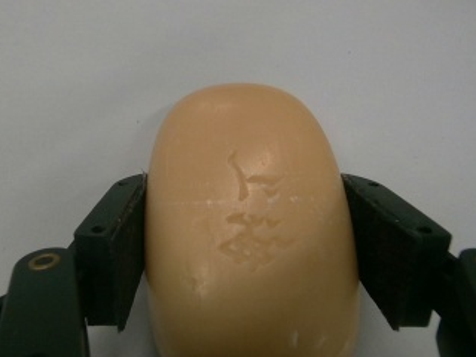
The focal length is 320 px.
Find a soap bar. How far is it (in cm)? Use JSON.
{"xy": [252, 275], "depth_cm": 6.8}
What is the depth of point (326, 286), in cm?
7.0
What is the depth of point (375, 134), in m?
0.120
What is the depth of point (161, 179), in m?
0.082
